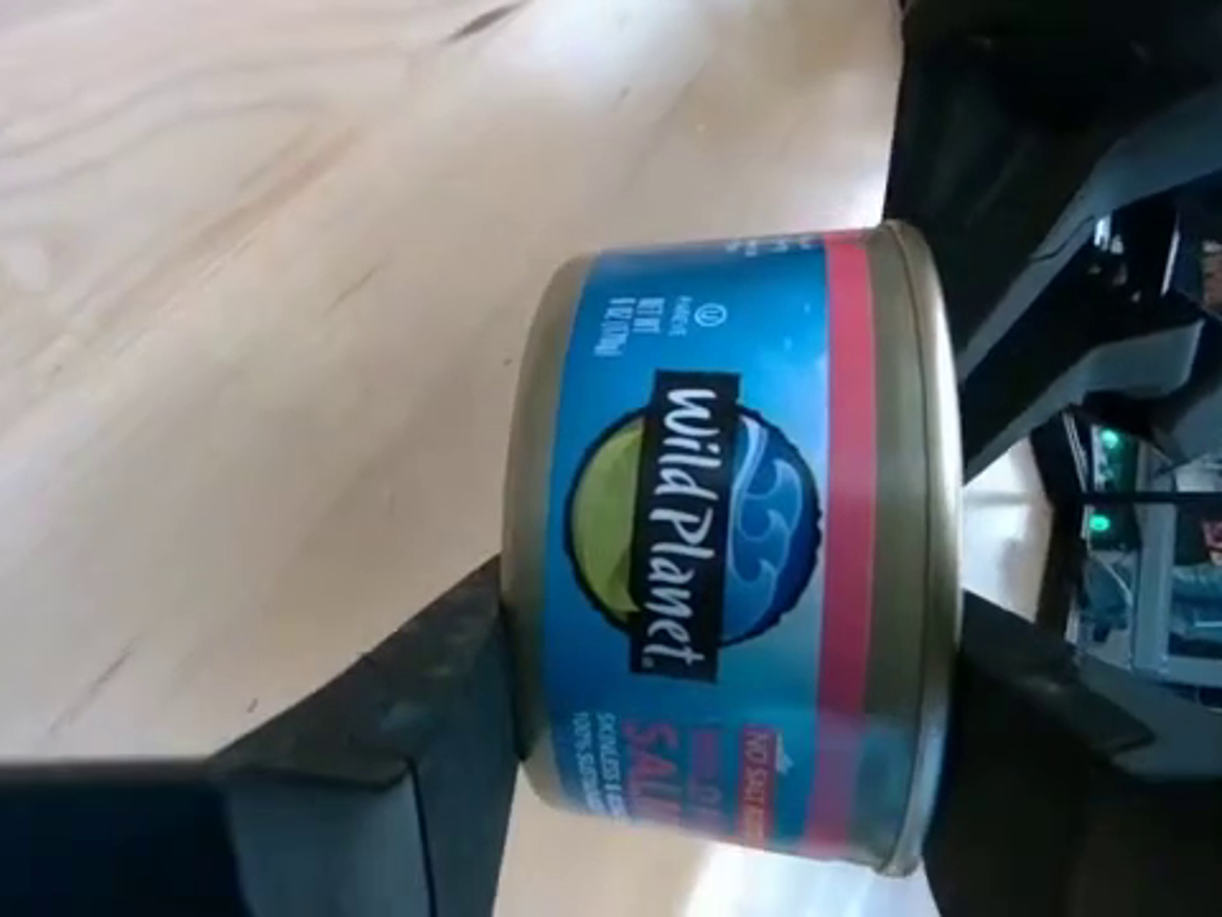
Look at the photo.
Give the true size of the can along its longest axis. Roughly is fine. Answer in a sentence.
I'd say 0.07 metres.
What gripper opening do I need for the can? Roughly is fine. Answer in a sentence.
I'd say 0.04 metres.
